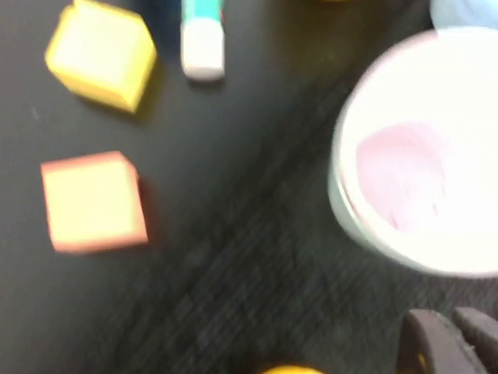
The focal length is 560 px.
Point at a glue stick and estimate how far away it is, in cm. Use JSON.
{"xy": [203, 36], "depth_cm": 27.5}
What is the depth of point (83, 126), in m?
0.301
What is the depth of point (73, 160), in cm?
29.7
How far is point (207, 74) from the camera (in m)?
0.296
